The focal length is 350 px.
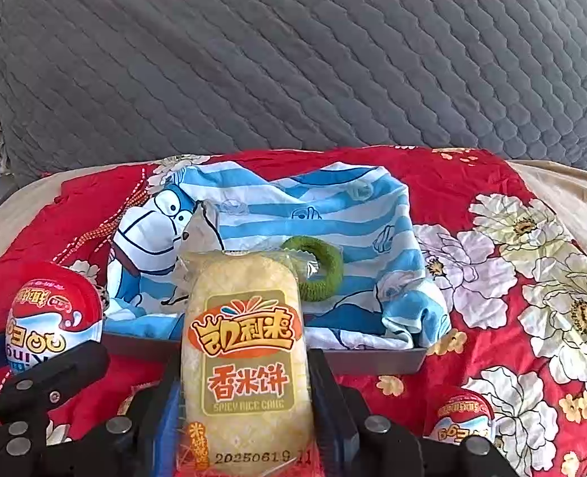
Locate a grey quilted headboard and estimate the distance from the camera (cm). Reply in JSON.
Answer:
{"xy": [337, 36], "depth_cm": 54.3}

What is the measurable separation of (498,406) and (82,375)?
281mm

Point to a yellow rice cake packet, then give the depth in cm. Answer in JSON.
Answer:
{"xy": [245, 361], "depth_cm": 9.7}

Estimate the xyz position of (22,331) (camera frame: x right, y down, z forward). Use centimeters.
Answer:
(-11.5, 3.8, 10.9)

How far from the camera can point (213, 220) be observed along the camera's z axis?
28.9 centimetres

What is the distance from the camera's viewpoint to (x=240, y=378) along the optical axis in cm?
9.3

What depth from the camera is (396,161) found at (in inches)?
19.82

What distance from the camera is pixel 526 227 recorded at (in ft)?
1.194

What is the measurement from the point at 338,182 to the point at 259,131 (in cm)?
30.8

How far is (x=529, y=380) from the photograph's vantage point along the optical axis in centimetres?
21.9

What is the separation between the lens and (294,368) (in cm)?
9.5

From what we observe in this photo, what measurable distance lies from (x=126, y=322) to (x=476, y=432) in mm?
282

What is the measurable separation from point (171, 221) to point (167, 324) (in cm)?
14.5

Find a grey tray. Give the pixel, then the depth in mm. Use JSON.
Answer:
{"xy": [365, 362], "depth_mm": 245}

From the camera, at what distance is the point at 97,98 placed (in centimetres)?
58.3

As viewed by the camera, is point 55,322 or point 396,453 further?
point 55,322

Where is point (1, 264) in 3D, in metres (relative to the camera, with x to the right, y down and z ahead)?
(-0.405, 0.027, 0.352)

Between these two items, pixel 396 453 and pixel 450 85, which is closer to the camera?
pixel 396 453

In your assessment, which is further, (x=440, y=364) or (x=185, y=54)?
(x=185, y=54)

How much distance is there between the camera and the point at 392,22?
52.2 centimetres
